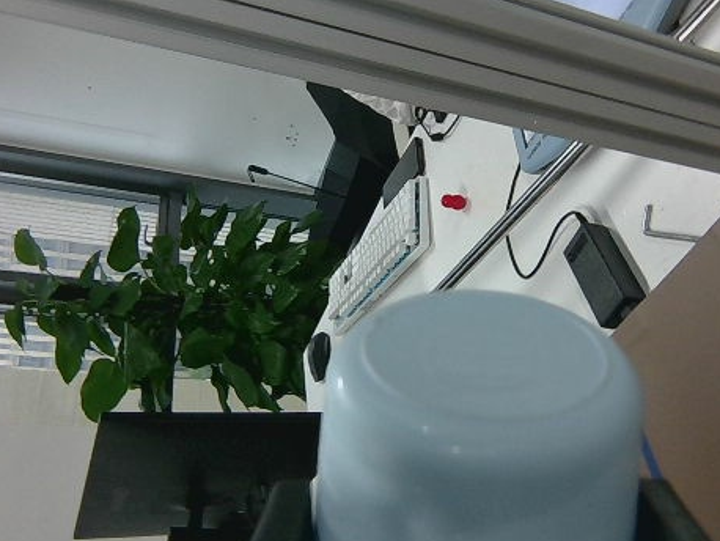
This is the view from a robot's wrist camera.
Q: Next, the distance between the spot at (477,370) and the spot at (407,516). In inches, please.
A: 1.0 inches
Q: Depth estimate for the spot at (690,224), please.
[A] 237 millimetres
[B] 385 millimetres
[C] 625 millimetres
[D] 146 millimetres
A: [C] 625 millimetres
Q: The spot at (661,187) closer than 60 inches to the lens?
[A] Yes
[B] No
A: [A] Yes
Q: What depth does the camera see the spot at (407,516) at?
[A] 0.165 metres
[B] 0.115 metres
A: [B] 0.115 metres
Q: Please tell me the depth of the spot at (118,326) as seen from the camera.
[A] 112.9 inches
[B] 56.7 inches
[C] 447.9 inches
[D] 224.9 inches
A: [A] 112.9 inches
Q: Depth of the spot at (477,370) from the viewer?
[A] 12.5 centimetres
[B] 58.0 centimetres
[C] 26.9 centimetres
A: [A] 12.5 centimetres
